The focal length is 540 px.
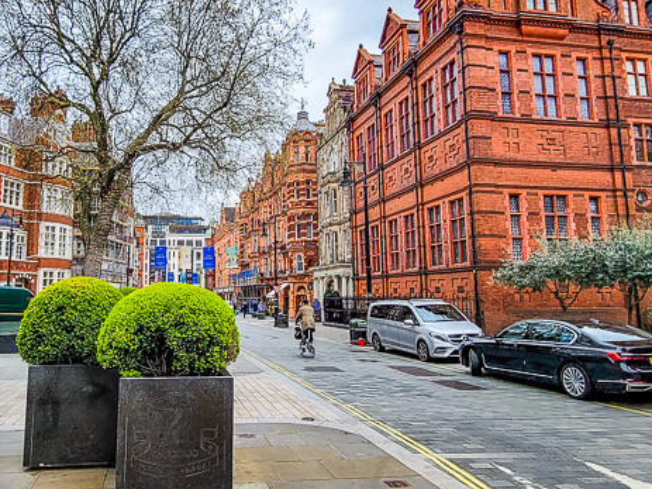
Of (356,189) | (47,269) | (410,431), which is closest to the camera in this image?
(410,431)

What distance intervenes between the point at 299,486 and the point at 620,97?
26090mm

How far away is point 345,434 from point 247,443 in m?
1.40

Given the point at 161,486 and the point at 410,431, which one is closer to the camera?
the point at 161,486

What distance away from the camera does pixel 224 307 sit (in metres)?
5.34

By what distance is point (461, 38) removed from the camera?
23048 mm

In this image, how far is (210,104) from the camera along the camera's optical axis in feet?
56.9

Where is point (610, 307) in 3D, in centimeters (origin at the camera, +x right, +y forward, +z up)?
(1192, 2356, -263)

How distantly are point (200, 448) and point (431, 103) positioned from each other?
2427 cm

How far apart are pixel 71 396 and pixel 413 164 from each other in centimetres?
2437

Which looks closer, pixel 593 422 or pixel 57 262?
pixel 593 422

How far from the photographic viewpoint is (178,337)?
15.9 ft

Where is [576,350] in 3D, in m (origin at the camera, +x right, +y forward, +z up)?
(4.94, 11.09, -2.07)

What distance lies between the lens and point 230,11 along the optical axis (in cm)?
1598

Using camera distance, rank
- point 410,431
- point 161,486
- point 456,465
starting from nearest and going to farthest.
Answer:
point 161,486 < point 456,465 < point 410,431

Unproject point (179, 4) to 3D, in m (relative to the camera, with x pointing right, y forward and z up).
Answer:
(-4.32, 15.51, 7.06)

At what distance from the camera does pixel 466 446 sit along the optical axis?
7.23m

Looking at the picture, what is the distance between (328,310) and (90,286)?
31.0m

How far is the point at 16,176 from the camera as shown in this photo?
41.8 m

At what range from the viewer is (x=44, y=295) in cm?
567

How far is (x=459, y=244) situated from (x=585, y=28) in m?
11.4

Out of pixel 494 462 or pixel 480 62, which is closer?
pixel 494 462

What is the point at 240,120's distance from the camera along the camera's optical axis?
1701 cm
